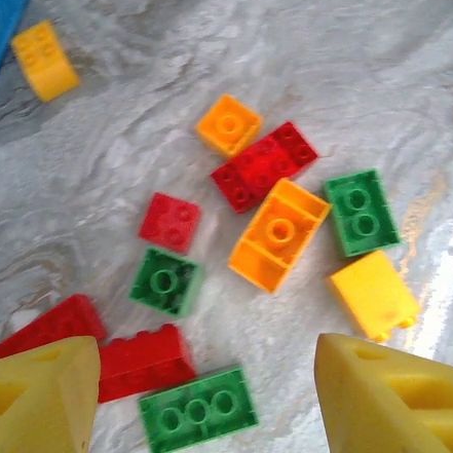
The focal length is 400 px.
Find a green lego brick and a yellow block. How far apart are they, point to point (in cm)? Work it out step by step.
Green lego brick: at (211, 407), depth ≈ 22.8 cm
Yellow block: at (48, 72), depth ≈ 29.6 cm
Difference across the image ≈ 24.4 cm
Depth difference = 29.6 - 22.8 = 6.8 cm
Straight-line distance = √(difference across the image² + depth difference²) = √(24.4² + 6.8²) = 25.3 cm
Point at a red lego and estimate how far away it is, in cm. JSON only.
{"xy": [149, 361], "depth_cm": 22.2}
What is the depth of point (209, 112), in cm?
26.5
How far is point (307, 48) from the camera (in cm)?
29.1
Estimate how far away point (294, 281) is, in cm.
25.5
